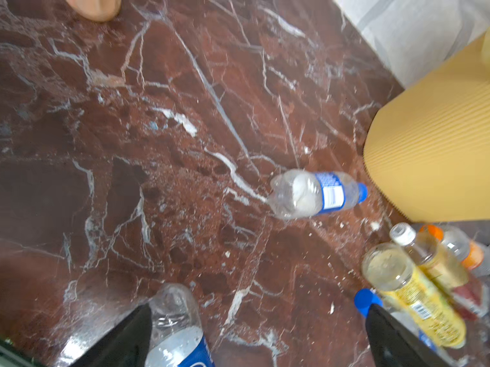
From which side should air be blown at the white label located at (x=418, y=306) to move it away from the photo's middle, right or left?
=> left
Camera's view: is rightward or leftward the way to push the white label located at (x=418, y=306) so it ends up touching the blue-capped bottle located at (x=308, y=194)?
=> leftward
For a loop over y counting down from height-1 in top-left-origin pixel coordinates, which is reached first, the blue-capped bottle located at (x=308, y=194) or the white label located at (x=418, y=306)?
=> the white label
